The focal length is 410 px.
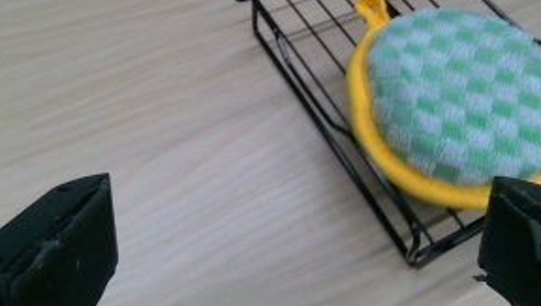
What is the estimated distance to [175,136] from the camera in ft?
0.84

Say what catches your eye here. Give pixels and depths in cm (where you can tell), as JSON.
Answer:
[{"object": "wire basket", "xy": [305, 49]}, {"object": "potholder", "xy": [472, 104], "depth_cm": 19.4}]

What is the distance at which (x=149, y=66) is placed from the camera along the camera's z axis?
11.21 inches

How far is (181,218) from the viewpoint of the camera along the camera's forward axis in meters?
0.23

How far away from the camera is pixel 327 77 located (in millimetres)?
286

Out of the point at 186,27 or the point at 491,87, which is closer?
the point at 491,87

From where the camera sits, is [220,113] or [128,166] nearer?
[128,166]

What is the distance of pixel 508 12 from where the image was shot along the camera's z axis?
0.32 m

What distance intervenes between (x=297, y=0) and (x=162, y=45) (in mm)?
111

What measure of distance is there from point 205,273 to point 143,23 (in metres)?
0.20

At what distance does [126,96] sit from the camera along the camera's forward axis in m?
0.27

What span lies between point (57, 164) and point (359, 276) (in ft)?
0.62

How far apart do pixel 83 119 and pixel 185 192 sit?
0.09 m

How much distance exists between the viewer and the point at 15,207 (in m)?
0.23

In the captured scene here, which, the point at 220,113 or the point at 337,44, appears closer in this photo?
the point at 220,113

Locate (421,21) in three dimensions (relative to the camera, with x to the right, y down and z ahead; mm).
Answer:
(81, -71, 223)

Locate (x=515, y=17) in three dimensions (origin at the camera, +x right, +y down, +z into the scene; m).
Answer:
(0.189, -0.104, 0.321)

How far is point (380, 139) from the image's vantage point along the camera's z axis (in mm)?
202
